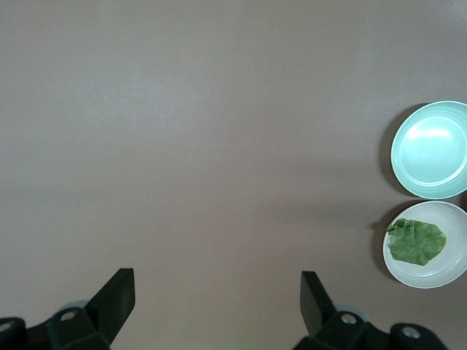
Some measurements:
[request] In the real world, how wide is the green lettuce leaf in centimetres? Return JSON.
[reply] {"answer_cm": 11}
[request] What's the z-distance of the mint-green plate @ column 428, row 152 from the camera in centimetres? Return JSON.
[reply] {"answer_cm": 58}
[request] Depth to the green lettuce leaf, please. (in centimetres) Return JSON.
[reply] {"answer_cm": 60}
